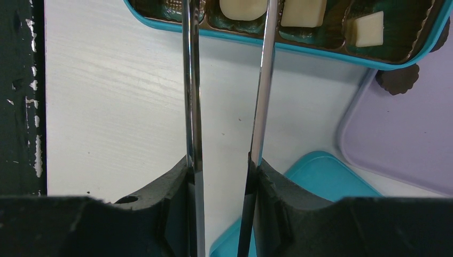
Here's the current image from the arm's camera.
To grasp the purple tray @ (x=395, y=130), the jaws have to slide right.
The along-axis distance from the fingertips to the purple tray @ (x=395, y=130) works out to 2 in.
